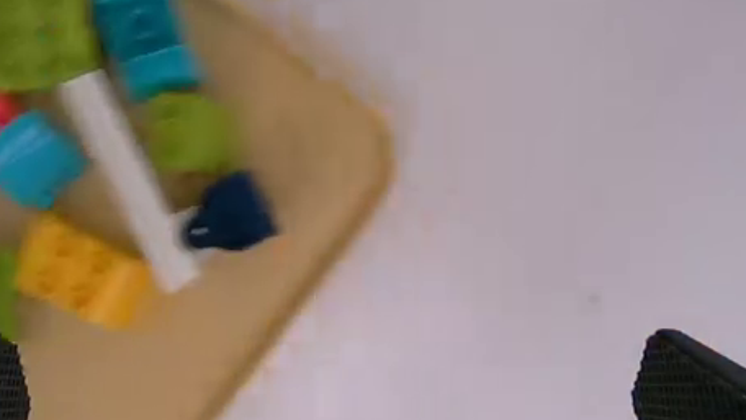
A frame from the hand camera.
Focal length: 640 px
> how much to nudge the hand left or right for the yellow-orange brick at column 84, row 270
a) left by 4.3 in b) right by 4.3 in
a
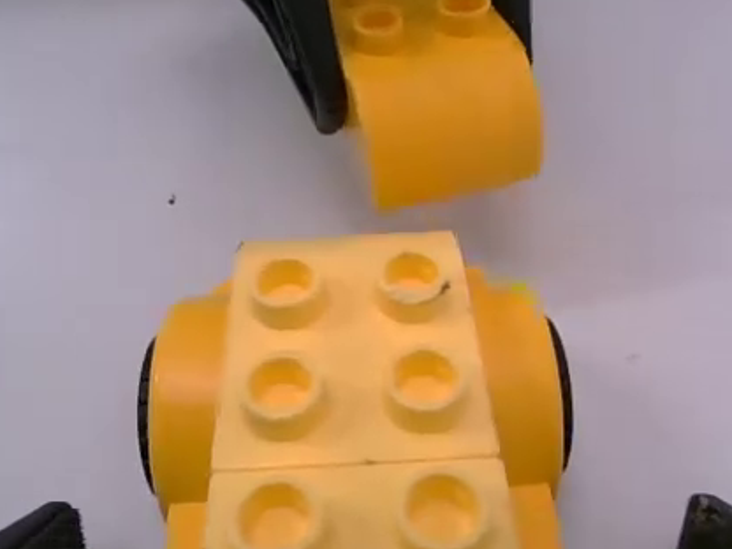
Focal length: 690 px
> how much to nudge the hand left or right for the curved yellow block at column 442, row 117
right by 0.4 in
